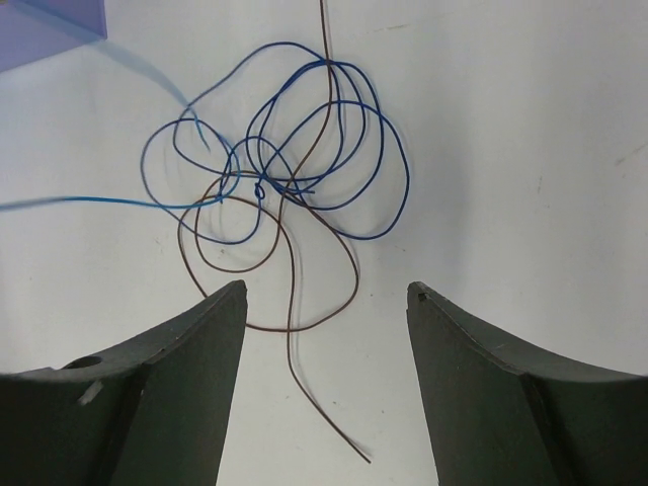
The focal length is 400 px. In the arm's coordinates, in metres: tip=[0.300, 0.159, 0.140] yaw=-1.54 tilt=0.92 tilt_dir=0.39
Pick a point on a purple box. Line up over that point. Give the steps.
Purple box: pixel (38, 29)
Going straight down, the gripper lands at: (404, 263)
Gap right in the picture: about -0.283 m
Gap up in the picture: about 0.185 m
Picture right, in the arm's axes = (cos(yaw), sin(yaw)) = (cos(-1.54), sin(-1.54)) = (0.031, -1.000)
Picture up, in the arm's axes = (-sin(yaw), cos(yaw)) = (1.000, 0.031)
Move = gap right * picture right + gap up * picture up = -0.283 * (0.031, -1.000) + 0.185 * (1.000, 0.031) = (0.176, 0.289) m
Goal = tip + move = (0.300, 0.159) + (0.176, 0.289) = (0.476, 0.448) m
Distance to move = sqrt(0.176^2 + 0.289^2) = 0.338 m
Lined up to begin with (within 0.02 m)? 0.338 >= 0.02, so no
